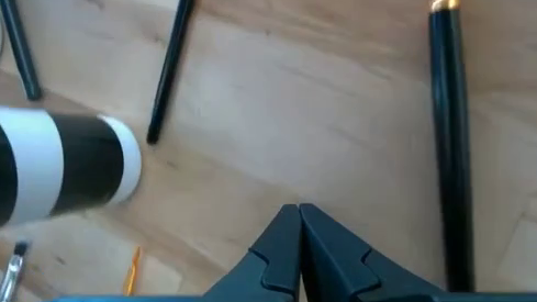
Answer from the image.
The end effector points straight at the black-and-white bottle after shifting 74 mm to the left and 21 mm up.
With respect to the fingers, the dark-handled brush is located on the right.
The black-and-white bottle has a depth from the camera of 90 mm.
